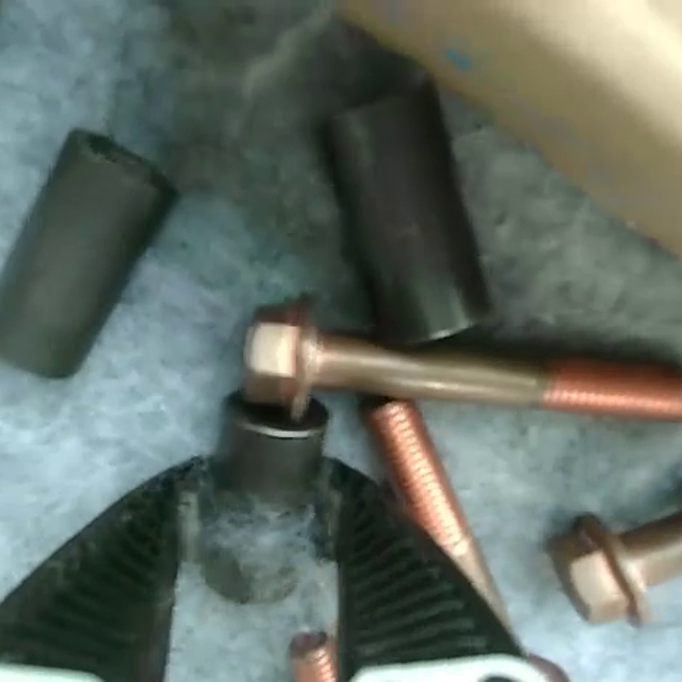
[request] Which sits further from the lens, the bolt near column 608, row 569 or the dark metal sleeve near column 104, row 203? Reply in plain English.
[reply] As for the dark metal sleeve near column 104, row 203 and the bolt near column 608, row 569, the farther away is the bolt.
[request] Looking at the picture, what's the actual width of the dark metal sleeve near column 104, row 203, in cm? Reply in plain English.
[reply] Side to side, the width of the dark metal sleeve near column 104, row 203 is about 1.6 cm.
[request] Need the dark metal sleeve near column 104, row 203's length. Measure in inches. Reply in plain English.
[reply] The estimated length of the dark metal sleeve near column 104, row 203 is 1.4 in.
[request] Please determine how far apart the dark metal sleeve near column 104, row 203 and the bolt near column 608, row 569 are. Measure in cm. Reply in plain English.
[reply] The bolt near column 608, row 569 lies at a distance from the dark metal sleeve near column 104, row 203 of about 9.8 cm.
